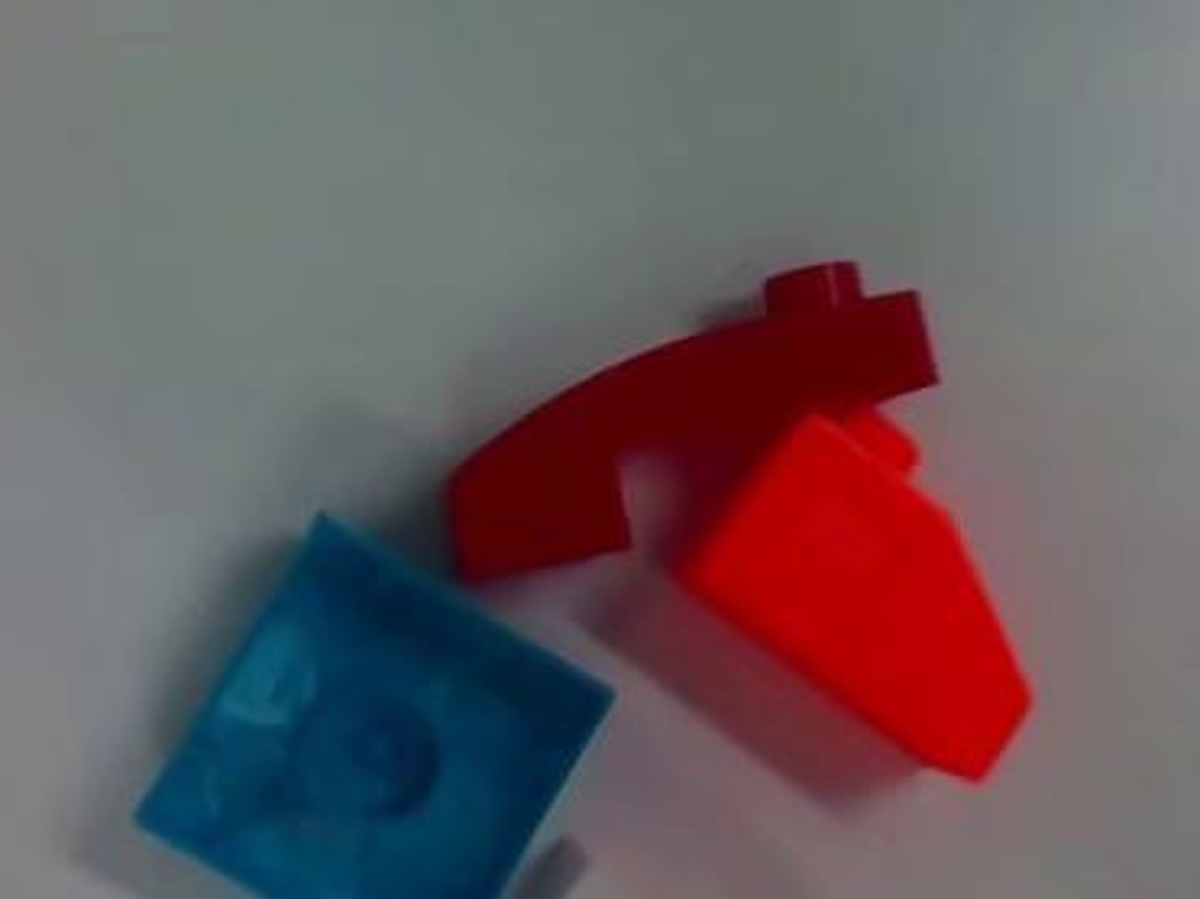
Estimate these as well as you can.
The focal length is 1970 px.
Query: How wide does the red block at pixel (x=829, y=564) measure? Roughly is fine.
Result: 2 centimeters
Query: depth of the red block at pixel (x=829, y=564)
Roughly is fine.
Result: 18 centimeters
